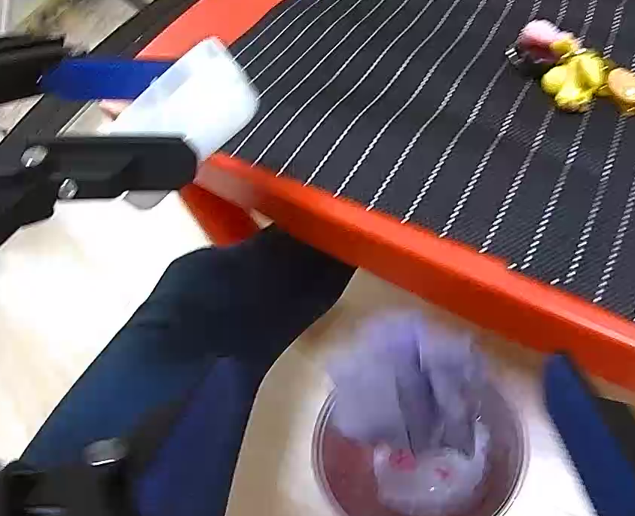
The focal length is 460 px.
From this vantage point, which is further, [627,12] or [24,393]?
[24,393]

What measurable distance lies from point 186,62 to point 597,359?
0.694 feet

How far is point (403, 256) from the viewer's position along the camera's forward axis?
0.706 ft

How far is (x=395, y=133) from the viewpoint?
0.809 ft

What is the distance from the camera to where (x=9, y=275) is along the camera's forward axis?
1.124 meters

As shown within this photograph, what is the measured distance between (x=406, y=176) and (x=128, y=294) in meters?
0.848

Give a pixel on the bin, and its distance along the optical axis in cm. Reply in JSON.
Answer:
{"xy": [420, 474], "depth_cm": 54.1}

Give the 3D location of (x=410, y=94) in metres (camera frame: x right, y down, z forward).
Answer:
(0.054, -0.098, 0.262)

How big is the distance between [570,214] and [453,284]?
0.064 m

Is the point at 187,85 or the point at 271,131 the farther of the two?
the point at 271,131

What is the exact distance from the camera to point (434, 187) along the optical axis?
0.723ft

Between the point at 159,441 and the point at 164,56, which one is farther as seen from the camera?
the point at 164,56

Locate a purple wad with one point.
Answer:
(409, 391)

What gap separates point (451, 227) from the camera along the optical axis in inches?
8.14

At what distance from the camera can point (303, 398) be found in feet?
2.263

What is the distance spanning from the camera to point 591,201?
0.626ft

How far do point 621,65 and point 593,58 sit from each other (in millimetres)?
40

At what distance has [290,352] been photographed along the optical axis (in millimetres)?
733

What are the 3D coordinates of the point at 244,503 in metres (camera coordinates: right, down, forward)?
(-0.121, 0.370, 0.630)
